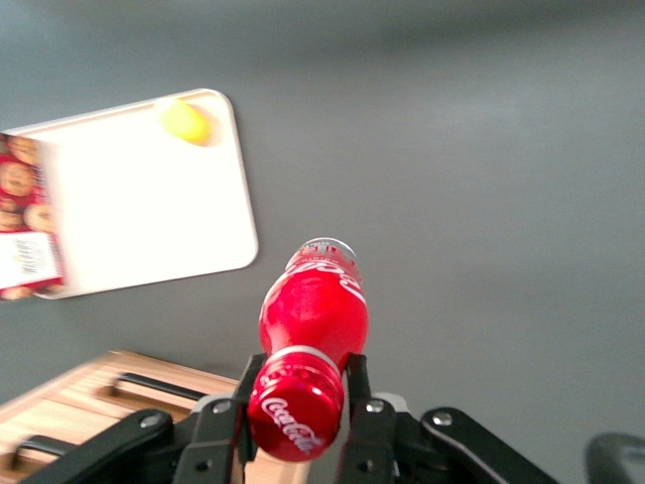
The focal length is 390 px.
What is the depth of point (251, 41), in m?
0.56
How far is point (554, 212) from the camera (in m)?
0.55
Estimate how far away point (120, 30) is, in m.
0.58
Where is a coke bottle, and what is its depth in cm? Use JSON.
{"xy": [314, 322], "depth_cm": 13.7}
